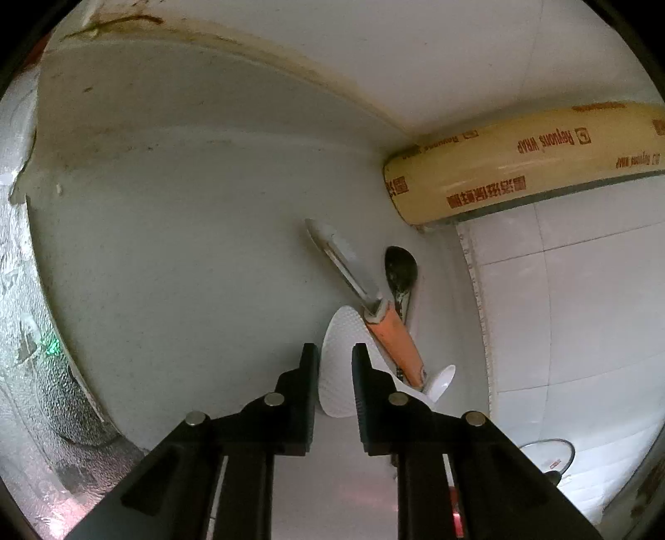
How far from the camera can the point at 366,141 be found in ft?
0.66

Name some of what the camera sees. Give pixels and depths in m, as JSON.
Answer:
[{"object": "dimpled white rice paddle", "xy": [339, 366], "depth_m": 0.130}]

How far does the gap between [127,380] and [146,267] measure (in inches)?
1.44

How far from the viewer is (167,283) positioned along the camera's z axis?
0.07m

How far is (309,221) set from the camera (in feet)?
0.43

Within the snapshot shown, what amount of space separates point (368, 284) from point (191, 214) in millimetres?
107

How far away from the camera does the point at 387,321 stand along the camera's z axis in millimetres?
158

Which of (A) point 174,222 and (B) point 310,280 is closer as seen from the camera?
(A) point 174,222

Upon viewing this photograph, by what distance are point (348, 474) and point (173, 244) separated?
0.490ft

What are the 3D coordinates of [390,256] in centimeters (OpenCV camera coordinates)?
(5.0, -2.4, 20.8)

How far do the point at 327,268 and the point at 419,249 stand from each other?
0.621ft

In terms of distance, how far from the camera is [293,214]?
0.13 m

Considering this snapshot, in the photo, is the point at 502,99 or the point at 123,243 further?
the point at 502,99

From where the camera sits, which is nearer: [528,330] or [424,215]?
[424,215]

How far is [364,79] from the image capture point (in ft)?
0.37

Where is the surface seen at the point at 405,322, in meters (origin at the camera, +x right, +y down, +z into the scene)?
(0.065, 0.033, 0.216)

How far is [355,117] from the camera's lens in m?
0.15

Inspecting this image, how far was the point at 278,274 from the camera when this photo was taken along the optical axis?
113 millimetres
